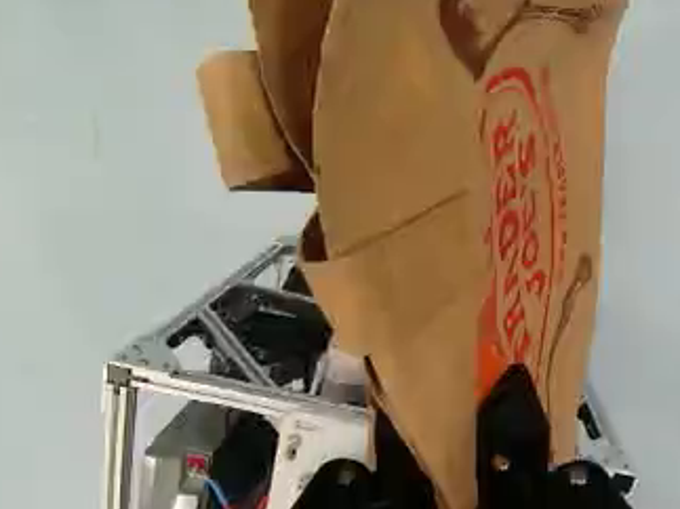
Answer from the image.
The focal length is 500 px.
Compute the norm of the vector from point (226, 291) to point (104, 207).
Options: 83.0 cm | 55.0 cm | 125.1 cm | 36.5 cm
55.0 cm
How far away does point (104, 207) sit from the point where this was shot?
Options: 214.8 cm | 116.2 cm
116.2 cm
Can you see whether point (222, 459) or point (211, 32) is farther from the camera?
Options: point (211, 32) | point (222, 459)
point (211, 32)
